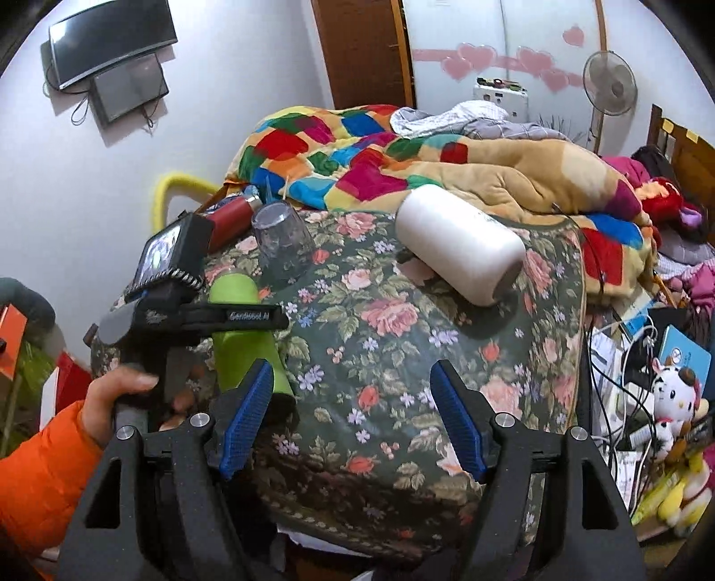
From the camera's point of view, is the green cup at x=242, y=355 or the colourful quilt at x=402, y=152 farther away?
The colourful quilt
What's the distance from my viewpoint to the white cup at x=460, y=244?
23.2 cm
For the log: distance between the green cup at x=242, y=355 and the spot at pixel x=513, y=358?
24.3 cm
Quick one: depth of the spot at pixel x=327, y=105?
240.5 cm
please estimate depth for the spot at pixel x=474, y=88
120.1 cm
